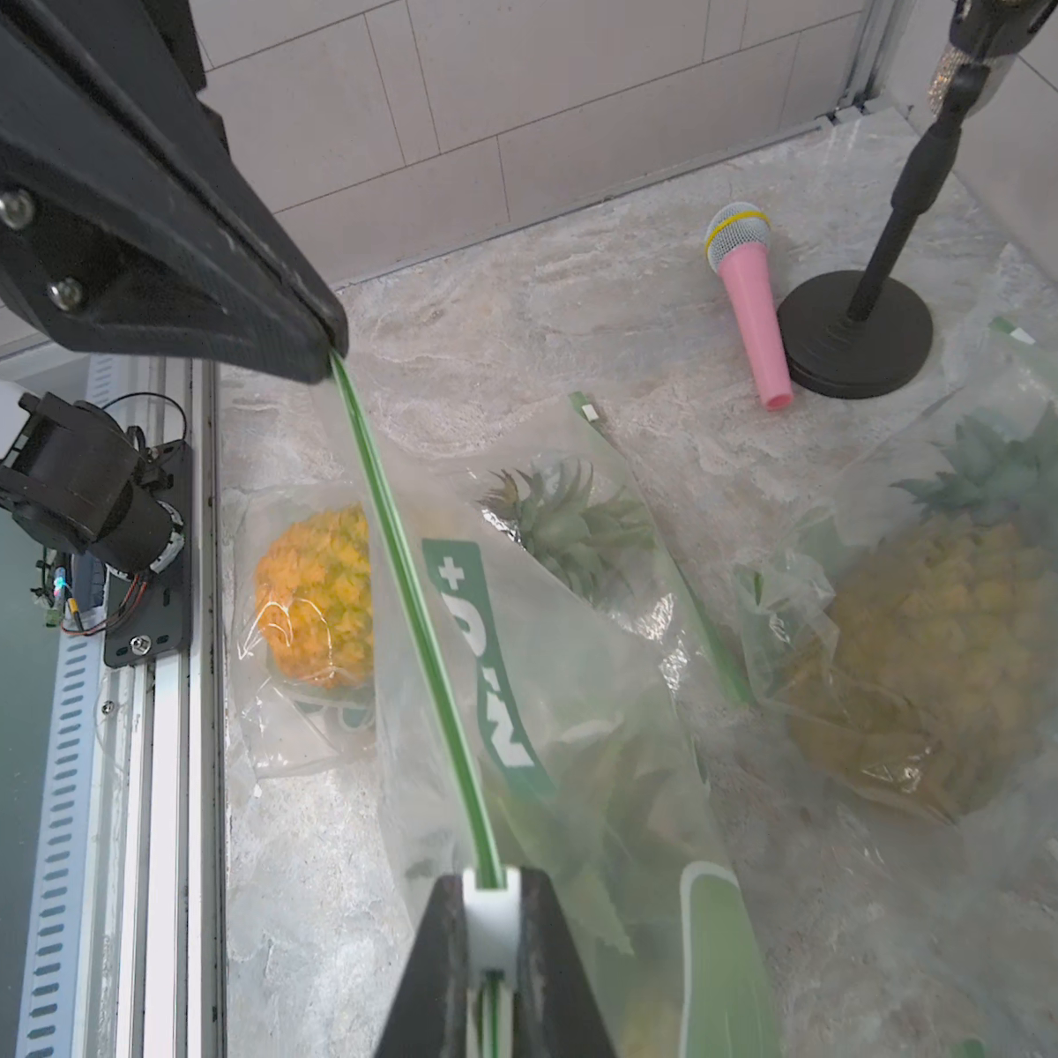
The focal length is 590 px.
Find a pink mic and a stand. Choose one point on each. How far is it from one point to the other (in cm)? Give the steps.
Pink mic: at (753, 303), depth: about 48.2 cm
Stand: at (858, 334), depth: about 47.2 cm
Offset across the image: about 8.3 cm
Depth offset = 48.2 - 47.2 = 1.0 cm
Straight-line distance = sqrt(offset across the image^2 + depth offset^2) = sqrt(8.3^2 + 1.0^2) = 8.4 cm
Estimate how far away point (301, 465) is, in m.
0.543
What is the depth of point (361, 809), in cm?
41.1
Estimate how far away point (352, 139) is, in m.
0.594
